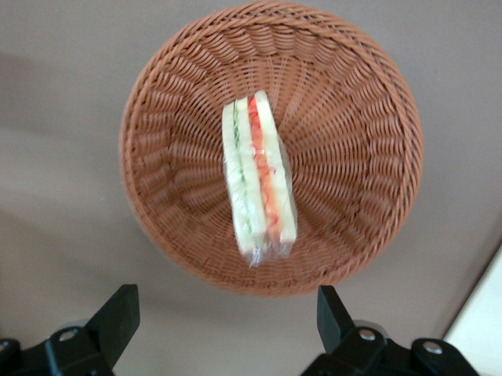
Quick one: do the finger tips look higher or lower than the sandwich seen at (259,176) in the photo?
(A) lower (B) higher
A
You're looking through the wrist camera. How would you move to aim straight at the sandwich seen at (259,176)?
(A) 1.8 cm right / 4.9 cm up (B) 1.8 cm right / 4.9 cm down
A
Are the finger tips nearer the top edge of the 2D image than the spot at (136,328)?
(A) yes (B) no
A
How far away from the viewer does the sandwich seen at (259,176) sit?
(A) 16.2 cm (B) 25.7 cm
B
